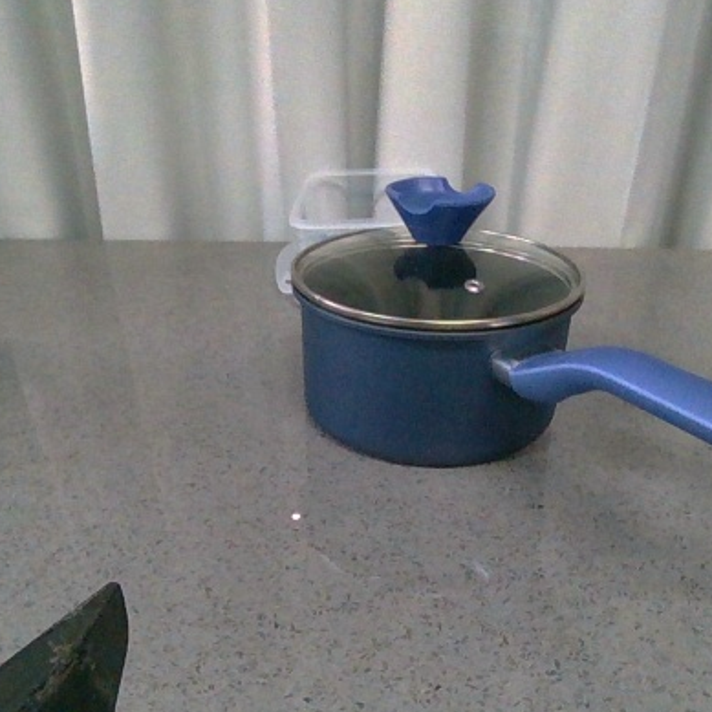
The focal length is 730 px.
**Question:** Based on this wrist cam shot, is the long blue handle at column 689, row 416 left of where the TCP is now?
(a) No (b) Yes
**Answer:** (a)

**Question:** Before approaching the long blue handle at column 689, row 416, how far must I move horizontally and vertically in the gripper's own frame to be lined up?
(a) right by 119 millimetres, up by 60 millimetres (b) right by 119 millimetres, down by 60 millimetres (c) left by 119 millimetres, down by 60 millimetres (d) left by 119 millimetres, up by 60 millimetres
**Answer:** (b)

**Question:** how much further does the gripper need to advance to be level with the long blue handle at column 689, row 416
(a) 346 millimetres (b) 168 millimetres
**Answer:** (b)

